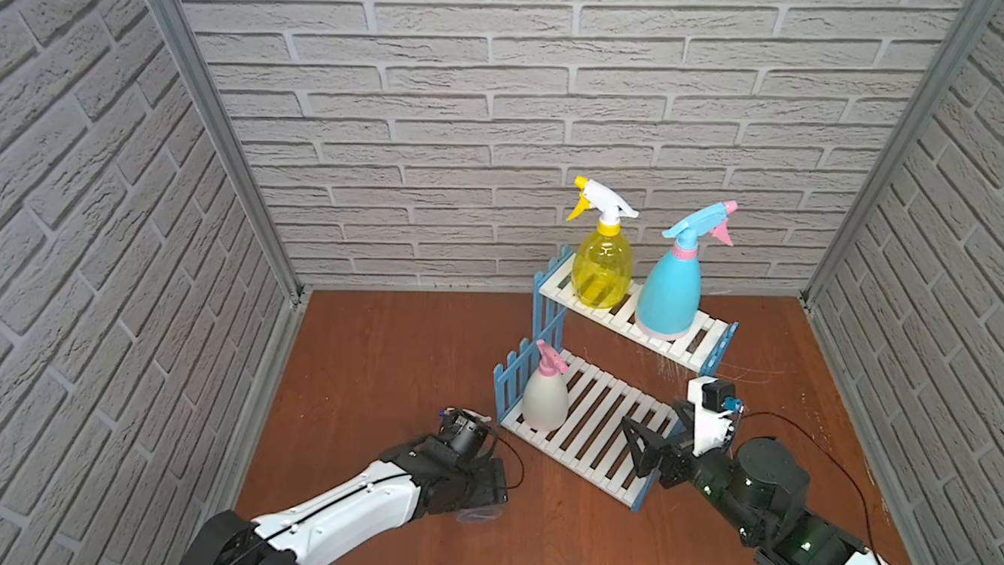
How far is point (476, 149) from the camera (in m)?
1.004
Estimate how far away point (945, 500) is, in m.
0.878
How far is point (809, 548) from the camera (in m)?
0.570
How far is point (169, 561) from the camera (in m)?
0.850
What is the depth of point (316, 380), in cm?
108.5
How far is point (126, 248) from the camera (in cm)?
74.5
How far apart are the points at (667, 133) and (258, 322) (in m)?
0.890
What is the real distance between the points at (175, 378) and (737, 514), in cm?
83.2
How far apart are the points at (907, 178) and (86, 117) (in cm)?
125.6
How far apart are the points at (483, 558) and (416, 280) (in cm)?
64.8
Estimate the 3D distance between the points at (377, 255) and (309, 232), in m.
0.146
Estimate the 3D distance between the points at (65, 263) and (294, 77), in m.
0.462
